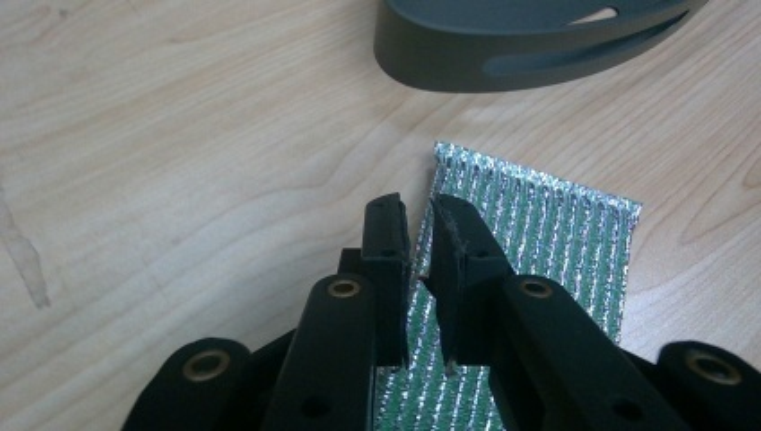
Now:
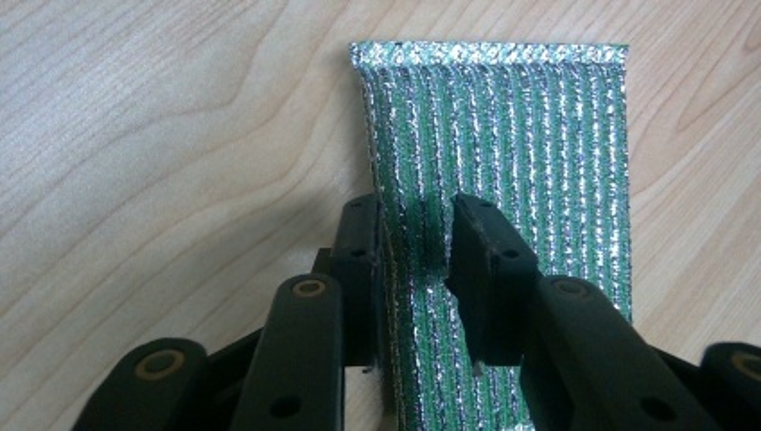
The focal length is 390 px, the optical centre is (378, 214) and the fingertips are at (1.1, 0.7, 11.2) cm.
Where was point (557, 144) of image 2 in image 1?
[561, 243]
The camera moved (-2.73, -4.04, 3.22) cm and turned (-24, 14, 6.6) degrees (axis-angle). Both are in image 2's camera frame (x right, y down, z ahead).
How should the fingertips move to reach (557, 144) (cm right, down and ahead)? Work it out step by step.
In image 1: (561, 243)
Lens distortion: small
Without the rotation = (561, 243) rotated by (24, -14, -6.6) degrees = (454, 62)
Shift in x = 454 − 557 = -103 px
Pixels from centre = 454 − 378 = 76 px
Depth = (focal length × move right − pixels from centre × move ahead) / shift = (390 × (-2.73) − 76 × 3.22) / (-103) = (-1064.7 − 244.72) / (-103) = -1309.42 / (-103) = 12.7 cm
Right of the camera = (x − centre x) × depth / focal length = (557 − 378) × 12.7 / 390 = 5.8 cm
Down from the camera = (y − centre y) × depth / focal length = (144 − 214) × 12.7 / 390 = -2.3 cm
From the fingertips = (right, down, depth) − fingertips = (5.8, -2.3, 12.7) − (1.1, 0.7, 11.2) = (4.7, -3.0, 1.5) cm
Is that point where the fingertips would close? no
